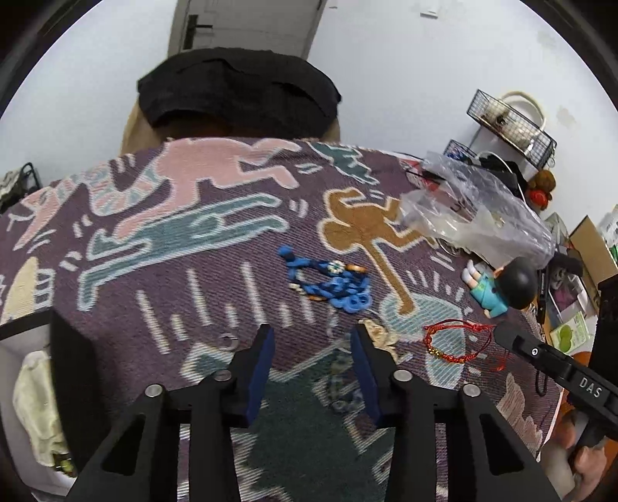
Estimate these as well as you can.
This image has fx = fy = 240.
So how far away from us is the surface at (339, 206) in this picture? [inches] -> approx. 11.3 in
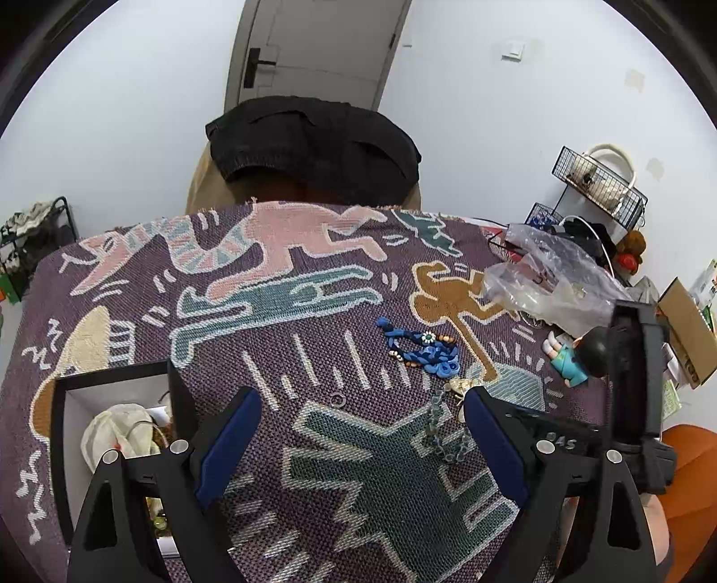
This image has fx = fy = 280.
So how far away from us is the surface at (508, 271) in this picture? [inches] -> approx. 14.4 in
